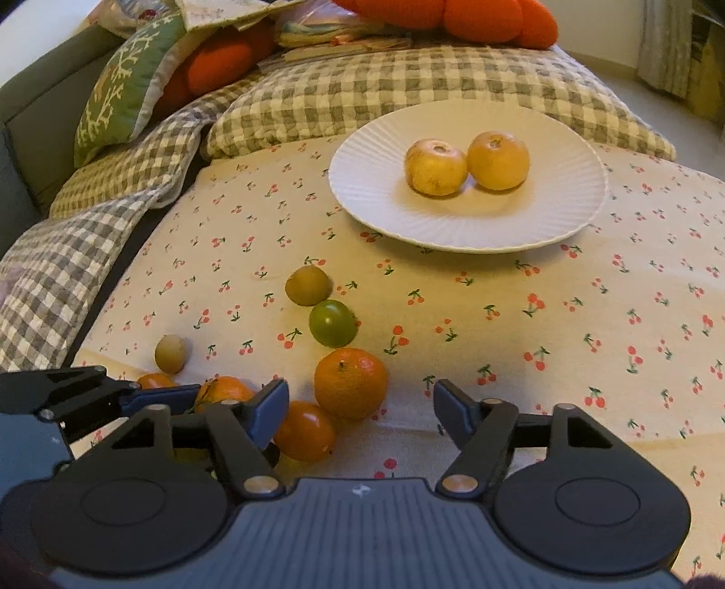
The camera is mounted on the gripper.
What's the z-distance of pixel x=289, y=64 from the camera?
41.6 centimetres.

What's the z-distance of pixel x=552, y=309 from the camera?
18.5 centimetres.

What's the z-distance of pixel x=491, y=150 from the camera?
21.6 centimetres.

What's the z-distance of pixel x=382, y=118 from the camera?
28.2 centimetres.

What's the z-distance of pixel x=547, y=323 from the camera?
18.1 centimetres.

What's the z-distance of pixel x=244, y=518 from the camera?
4.6 centimetres.

